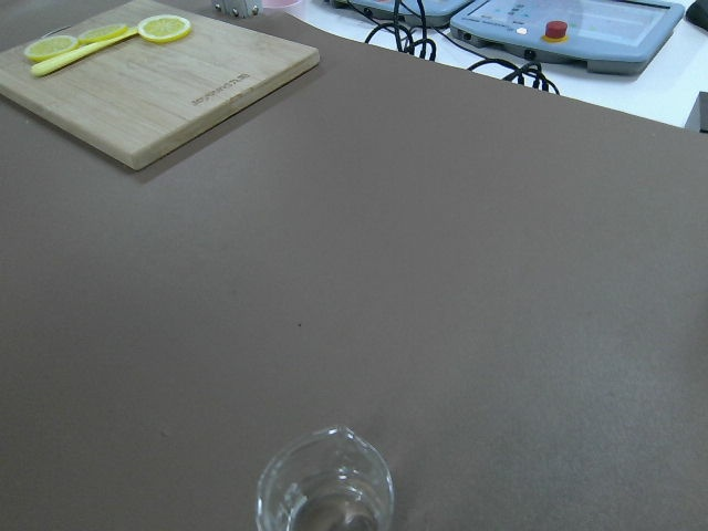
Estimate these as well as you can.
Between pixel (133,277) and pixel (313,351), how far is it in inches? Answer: about 5.7 in
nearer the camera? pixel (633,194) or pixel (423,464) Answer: pixel (423,464)
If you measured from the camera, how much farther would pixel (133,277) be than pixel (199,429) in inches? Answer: about 3.2 in
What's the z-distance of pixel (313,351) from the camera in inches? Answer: about 11.8 in
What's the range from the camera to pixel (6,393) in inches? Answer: about 11.5 in
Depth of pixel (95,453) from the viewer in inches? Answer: about 10.4 in
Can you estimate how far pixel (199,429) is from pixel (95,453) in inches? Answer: about 2.1 in
